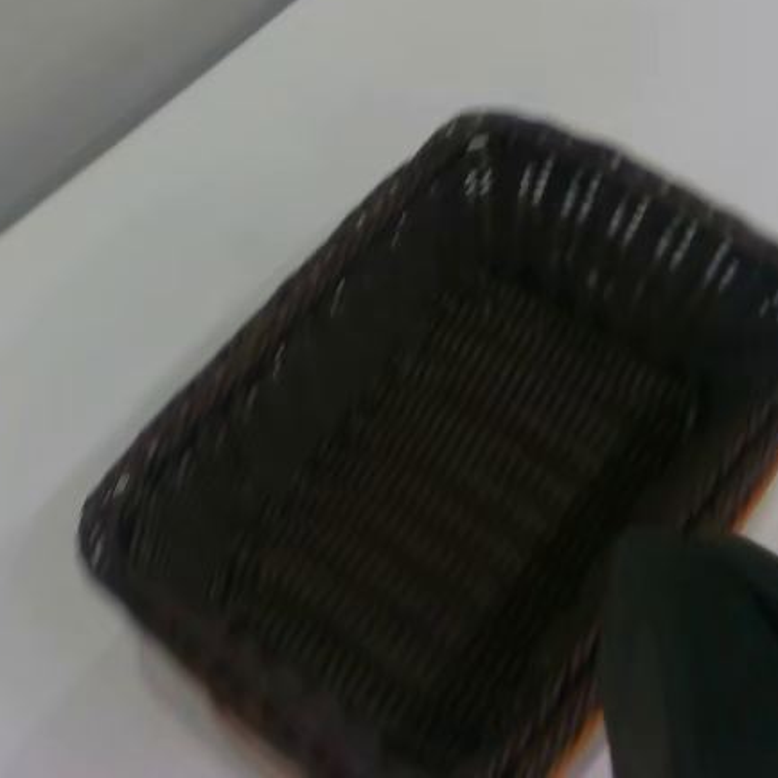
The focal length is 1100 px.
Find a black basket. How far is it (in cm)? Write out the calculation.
Pixel: (457, 455)
Edges: (250, 730), (672, 182)
Size in pixels = √((672 − 250)² + (730 − 182)²) = 692 px
Physical size ≈ 30.9 cm
Depth = focal length × physical size / size in pixels = 1100 × 30.9 / 692 = 49.1 cm
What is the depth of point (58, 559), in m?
0.56
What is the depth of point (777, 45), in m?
0.68
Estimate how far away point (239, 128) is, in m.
0.71
